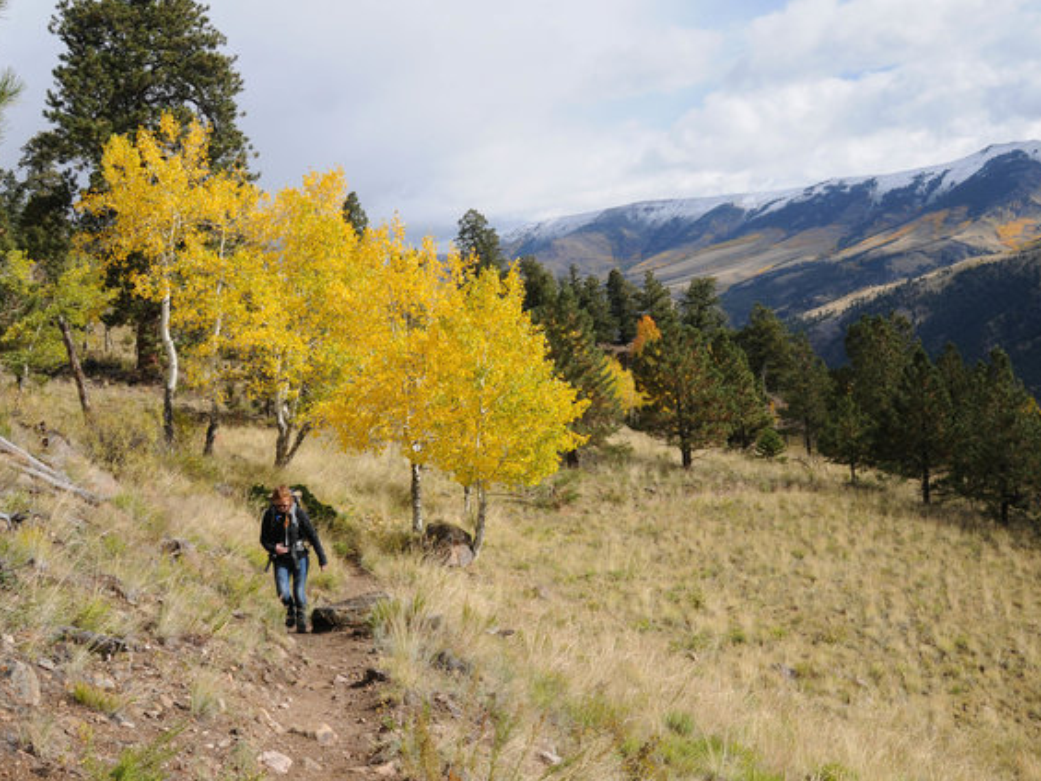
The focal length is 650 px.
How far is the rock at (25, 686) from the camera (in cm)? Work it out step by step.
Edges: (21, 661), (27, 705)
True size ≈ 30.8 cm
Size in pixels = sqrt((27 - 21)^2 + (705 - 661)^2) = 44 px
Distance from the camera = focal length * true size / size in pixels = 650 * 30.8 / 44 = 455.0 cm
